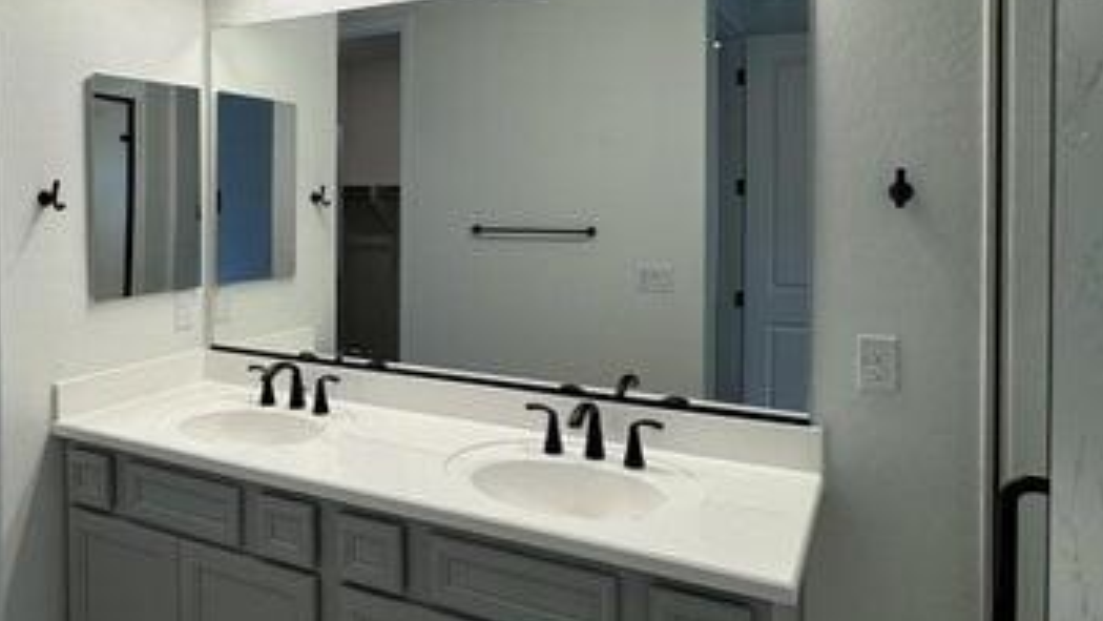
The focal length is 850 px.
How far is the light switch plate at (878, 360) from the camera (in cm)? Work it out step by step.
Opposite edges: (878, 334), (878, 394)
True span ≈ 12.2 cm
Span in pixels = 394 - 334 = 60 px
Depth = focal length · true span / span in pixels = 850 · 12.2 / 60 = 172.8 cm
